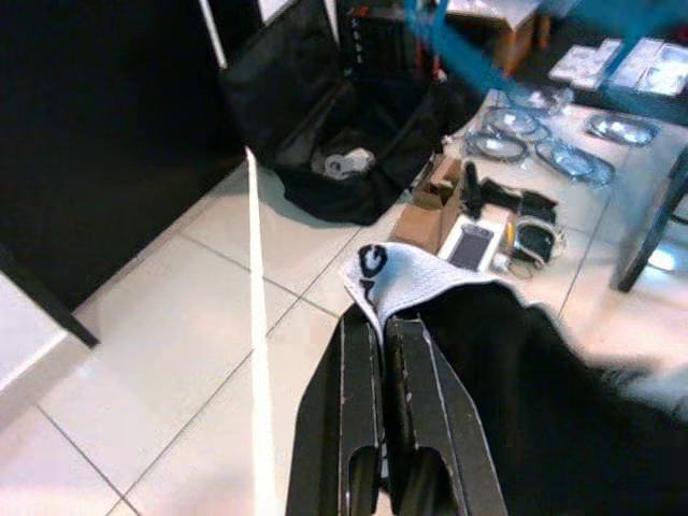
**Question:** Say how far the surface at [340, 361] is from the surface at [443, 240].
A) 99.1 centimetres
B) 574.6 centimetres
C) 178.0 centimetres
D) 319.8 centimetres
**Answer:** A)

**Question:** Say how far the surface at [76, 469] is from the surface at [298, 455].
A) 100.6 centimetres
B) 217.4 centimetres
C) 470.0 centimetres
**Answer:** A)

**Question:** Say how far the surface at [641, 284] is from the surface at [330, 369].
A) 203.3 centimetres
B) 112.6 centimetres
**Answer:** B)

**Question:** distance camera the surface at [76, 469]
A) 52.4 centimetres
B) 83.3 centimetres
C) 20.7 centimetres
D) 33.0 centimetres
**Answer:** B)

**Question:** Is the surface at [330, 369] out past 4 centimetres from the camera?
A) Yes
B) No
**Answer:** A)

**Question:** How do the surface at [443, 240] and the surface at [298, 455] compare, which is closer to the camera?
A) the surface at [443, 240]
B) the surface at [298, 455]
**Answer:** B)

